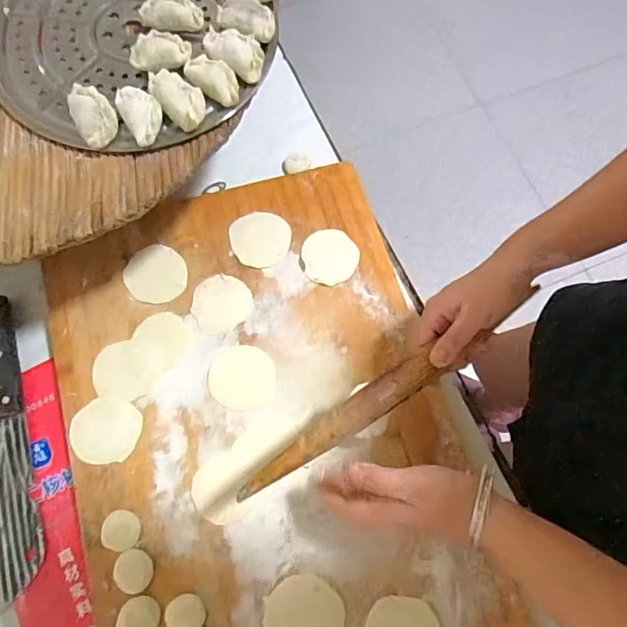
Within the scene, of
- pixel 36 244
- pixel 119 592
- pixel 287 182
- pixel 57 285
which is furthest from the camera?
pixel 287 182

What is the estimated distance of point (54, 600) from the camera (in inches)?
17.59

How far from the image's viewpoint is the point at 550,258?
0.401m

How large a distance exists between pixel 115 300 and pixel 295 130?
1.013ft

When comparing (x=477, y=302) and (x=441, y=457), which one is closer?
(x=477, y=302)

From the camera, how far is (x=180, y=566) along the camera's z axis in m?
0.441

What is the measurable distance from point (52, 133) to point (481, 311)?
1.301 ft

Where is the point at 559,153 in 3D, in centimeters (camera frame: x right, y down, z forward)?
(78.2, -50.8, 152.9)

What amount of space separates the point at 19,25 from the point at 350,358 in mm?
447

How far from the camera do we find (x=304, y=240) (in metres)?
0.540

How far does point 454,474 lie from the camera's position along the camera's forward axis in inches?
14.42

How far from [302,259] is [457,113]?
118.3 cm

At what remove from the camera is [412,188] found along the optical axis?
1475 millimetres

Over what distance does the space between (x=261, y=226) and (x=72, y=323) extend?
0.742ft

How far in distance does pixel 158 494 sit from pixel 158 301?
195 millimetres

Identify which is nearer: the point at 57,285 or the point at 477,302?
the point at 477,302

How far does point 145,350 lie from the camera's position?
0.499m

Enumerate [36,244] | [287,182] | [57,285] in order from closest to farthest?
1. [36,244]
2. [57,285]
3. [287,182]

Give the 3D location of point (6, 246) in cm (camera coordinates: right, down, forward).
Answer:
(-24.5, -5.3, 38.4)

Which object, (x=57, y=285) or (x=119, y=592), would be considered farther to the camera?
(x=57, y=285)

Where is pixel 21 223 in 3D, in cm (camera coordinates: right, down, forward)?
(-23.6, -7.3, 39.0)

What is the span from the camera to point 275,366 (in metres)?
0.505

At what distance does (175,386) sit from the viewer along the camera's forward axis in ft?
1.608
